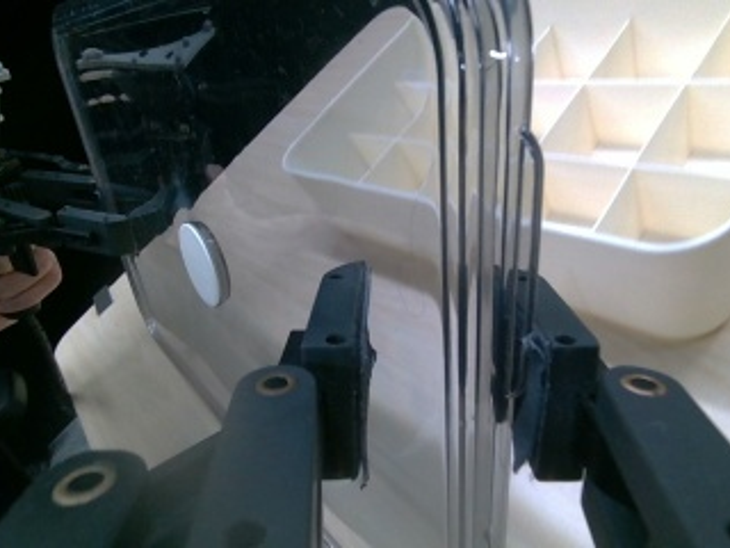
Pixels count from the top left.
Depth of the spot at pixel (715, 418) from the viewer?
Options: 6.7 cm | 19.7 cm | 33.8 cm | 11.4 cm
19.7 cm
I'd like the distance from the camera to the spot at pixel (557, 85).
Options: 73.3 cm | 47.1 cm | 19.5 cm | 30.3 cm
30.3 cm
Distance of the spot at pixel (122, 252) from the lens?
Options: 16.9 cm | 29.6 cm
29.6 cm
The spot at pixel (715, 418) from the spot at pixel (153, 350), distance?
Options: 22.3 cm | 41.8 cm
41.8 cm
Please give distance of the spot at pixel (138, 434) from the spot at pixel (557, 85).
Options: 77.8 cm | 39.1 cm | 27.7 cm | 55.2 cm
39.1 cm
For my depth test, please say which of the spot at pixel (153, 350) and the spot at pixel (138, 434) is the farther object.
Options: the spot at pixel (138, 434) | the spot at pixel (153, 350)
the spot at pixel (153, 350)
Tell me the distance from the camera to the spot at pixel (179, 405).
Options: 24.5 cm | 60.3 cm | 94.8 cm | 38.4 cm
38.4 cm
